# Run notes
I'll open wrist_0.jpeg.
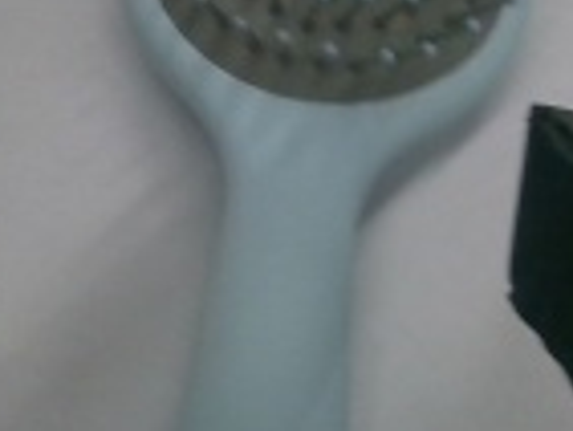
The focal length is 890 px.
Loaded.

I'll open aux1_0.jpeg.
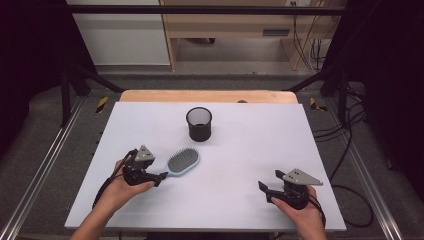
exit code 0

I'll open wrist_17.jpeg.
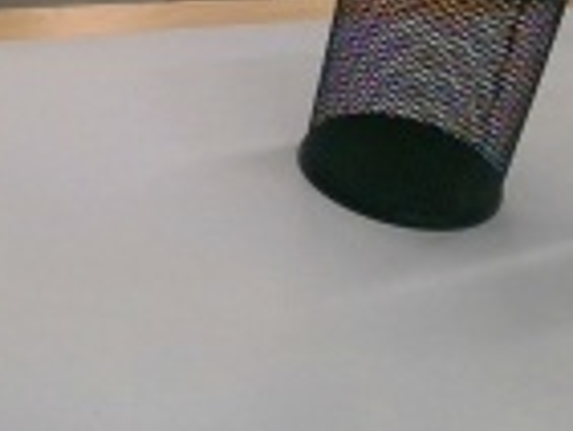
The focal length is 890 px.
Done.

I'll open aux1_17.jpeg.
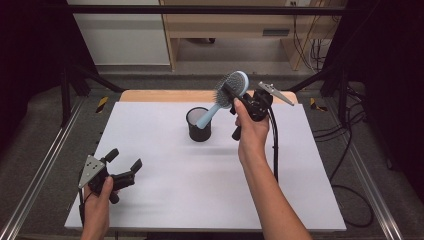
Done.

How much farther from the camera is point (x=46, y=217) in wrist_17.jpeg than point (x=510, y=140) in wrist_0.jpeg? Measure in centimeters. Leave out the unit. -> 13.9
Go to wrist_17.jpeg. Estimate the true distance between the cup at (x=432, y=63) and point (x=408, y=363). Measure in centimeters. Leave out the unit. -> 10.3
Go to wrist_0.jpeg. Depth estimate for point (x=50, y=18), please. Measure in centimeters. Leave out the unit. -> 16.3
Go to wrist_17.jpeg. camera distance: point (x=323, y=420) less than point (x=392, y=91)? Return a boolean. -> True
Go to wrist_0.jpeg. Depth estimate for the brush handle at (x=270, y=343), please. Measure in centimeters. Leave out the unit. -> 14.1
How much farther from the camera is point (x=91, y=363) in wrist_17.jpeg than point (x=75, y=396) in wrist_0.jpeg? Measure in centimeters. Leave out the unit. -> 10.6
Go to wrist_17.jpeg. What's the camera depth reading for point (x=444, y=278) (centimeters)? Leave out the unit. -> 32.1
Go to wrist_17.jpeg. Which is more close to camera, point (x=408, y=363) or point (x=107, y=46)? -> point (x=408, y=363)
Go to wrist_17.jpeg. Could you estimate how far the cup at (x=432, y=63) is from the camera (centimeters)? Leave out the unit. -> 31.2
